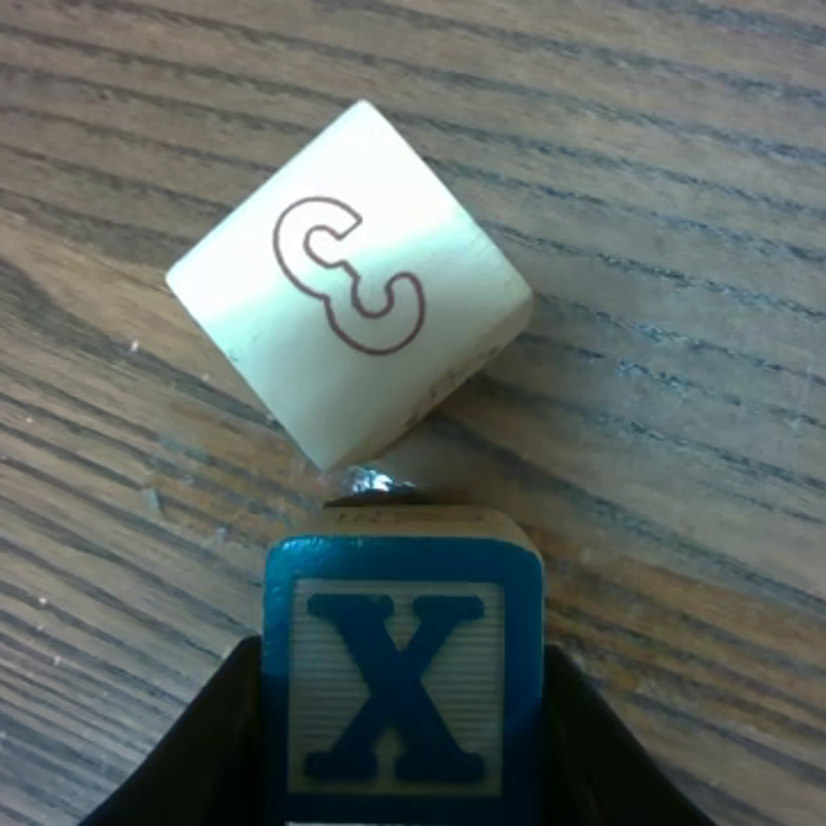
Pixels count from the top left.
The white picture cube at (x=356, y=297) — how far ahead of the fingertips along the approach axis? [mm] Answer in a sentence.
The remaining forward travel before the fingers are even with the white picture cube at (x=356, y=297) is 7 mm.
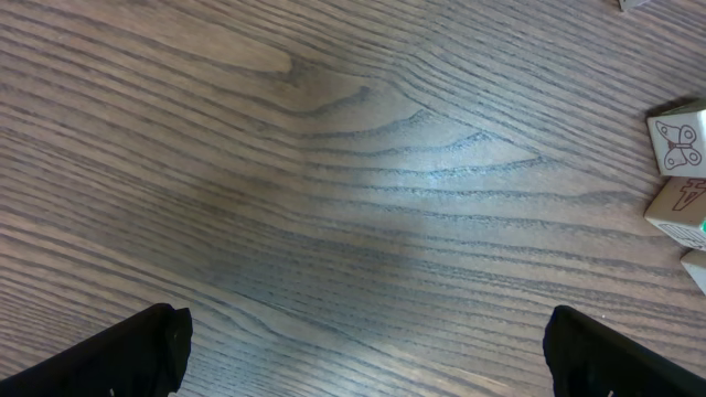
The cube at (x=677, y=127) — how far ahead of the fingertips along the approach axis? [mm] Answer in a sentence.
The remaining forward travel before the fingers are even with the cube at (x=677, y=127) is 90 mm.
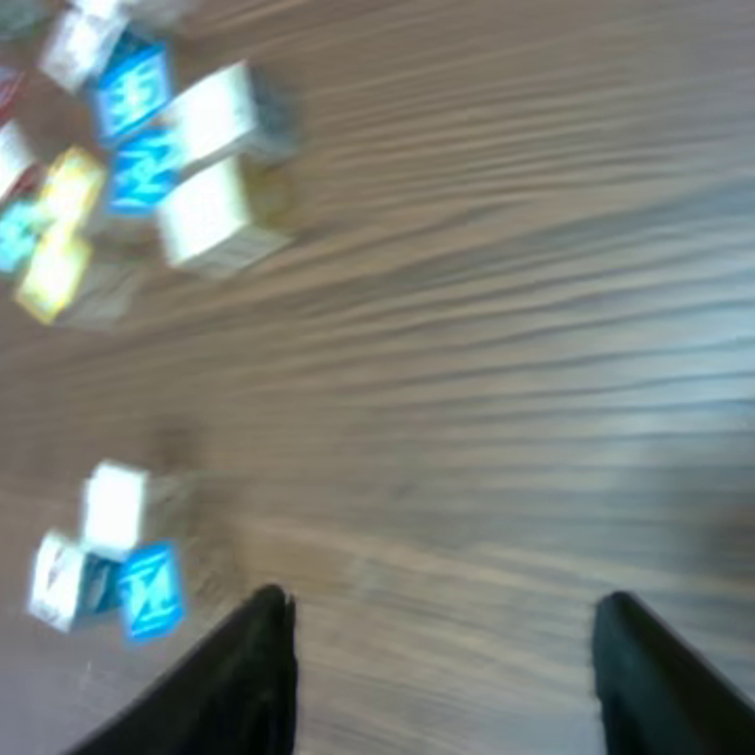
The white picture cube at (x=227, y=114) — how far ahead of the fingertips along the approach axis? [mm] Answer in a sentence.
The remaining forward travel before the fingers are even with the white picture cube at (x=227, y=114) is 199 mm.
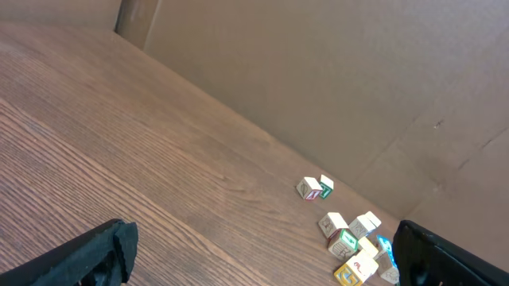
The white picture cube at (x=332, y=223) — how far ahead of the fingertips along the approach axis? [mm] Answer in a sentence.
The remaining forward travel before the fingers are even with the white picture cube at (x=332, y=223) is 243 mm.
